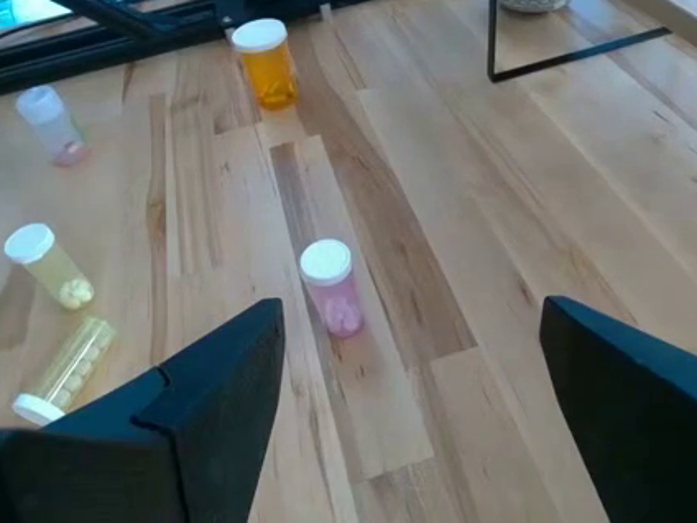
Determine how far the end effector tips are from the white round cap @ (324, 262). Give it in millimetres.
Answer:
170 millimetres
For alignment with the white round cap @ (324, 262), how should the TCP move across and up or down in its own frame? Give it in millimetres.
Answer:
35 millimetres left and 58 millimetres down
